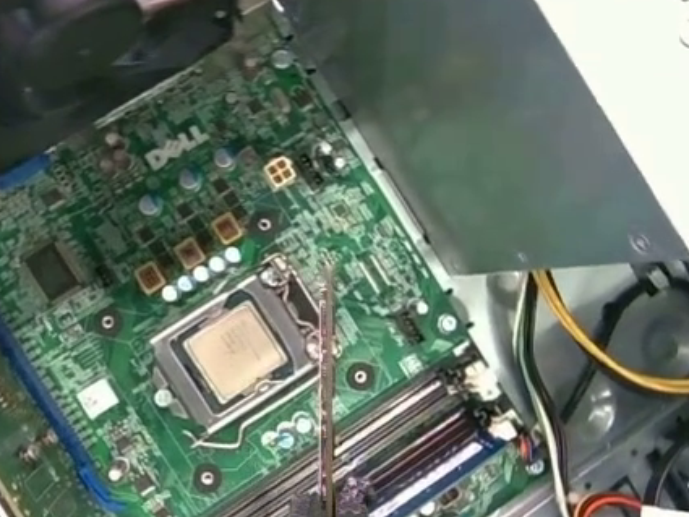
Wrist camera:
Query: How much is the distance from the processor socket at 229,357 to pixel 65,73, in millimeters? Answer in a sentence.
Result: The distance is about 128 millimetres.
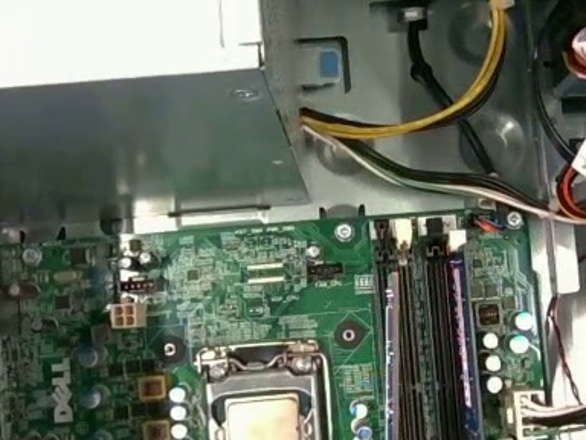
Query: How much is the distance from the CPU socket at 264,434 to pixel 482,155, in millimeters? Answer in a sentence.
Result: The distance is about 151 millimetres.
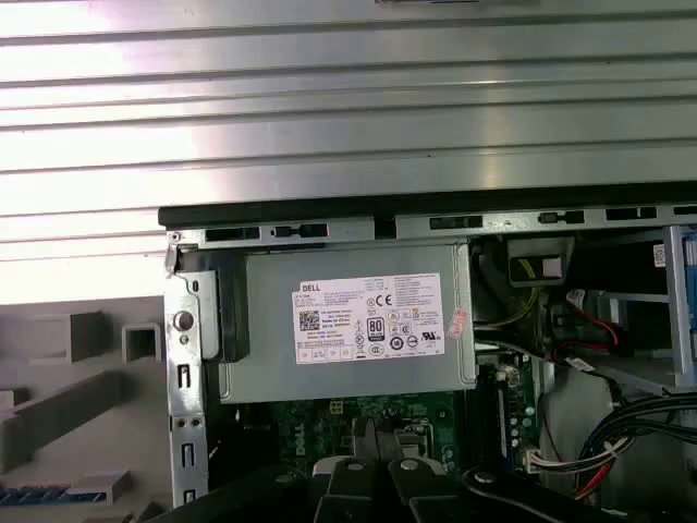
Query: How much is the distance from the motherboard at 327,418 to the ribbed worktop at 327,99, in millimeters? Answer in a sentence.
Result: The distance is about 278 millimetres.
